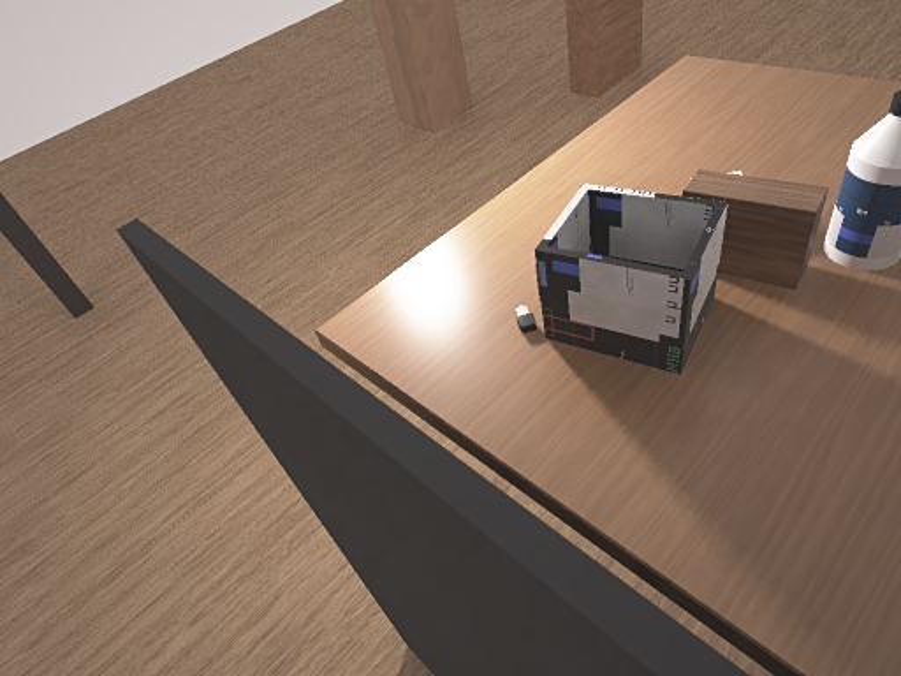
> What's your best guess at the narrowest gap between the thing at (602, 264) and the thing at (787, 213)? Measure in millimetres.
39 millimeters.
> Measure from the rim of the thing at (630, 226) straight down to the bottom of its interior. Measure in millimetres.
107 millimeters.
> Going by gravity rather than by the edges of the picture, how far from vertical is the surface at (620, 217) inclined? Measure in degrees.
0 degrees.
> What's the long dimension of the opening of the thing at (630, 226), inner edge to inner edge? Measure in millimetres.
122 millimeters.
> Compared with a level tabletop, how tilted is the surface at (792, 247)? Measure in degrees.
90 degrees.
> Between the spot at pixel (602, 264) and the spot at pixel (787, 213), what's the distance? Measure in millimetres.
194 millimeters.
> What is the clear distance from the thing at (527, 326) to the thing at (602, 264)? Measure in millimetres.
13 millimeters.
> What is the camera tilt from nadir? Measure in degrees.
47 degrees.
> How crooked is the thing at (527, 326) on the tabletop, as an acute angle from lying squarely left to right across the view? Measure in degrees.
80 degrees.
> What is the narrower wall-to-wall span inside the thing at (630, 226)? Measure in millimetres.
98 millimeters.
